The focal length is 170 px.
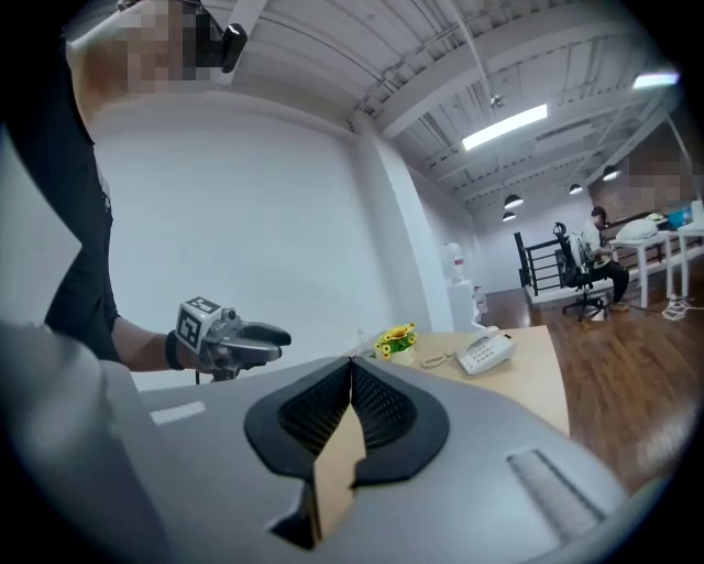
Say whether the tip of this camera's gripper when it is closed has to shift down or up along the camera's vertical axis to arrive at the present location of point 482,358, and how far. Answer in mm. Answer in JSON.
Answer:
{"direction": "down", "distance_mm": 227}

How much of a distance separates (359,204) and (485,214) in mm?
5650

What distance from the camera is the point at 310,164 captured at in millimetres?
1114

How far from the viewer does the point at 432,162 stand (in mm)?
2607

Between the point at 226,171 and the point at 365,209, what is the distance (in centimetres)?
108.3

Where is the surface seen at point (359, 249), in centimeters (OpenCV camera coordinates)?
(3.9, -21.4, 125.6)

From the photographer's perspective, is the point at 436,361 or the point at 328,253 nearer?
the point at 436,361

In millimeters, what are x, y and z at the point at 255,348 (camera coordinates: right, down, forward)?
(-146, 106, 214)

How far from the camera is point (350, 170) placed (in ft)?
4.57

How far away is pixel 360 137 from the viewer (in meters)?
1.41

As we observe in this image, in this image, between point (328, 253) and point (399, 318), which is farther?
point (399, 318)

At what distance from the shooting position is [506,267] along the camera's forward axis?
13.927ft

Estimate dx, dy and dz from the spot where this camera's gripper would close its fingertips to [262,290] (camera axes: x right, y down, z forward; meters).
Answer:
(-0.456, 0.012, 0.669)

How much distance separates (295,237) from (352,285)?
494 millimetres

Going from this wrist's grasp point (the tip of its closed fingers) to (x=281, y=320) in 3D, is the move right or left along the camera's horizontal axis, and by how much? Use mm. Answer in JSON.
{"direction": "left", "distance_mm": 371}

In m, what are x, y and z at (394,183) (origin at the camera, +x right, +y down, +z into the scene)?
(0.353, -0.825, 1.324)

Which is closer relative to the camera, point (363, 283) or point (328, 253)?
point (328, 253)

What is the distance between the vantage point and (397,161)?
1521 millimetres

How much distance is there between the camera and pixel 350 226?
1244mm

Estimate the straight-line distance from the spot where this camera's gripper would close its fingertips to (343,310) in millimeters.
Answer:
973

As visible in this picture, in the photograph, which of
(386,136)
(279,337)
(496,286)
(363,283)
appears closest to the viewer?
(279,337)

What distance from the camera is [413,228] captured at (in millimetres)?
1346

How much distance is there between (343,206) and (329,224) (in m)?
0.24

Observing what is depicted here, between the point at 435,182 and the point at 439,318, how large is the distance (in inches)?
113.35

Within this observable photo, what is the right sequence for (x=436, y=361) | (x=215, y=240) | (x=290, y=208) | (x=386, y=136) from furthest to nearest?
(x=386, y=136)
(x=290, y=208)
(x=215, y=240)
(x=436, y=361)

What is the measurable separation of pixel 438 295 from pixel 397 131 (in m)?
1.78

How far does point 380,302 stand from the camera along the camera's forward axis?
1.29 m
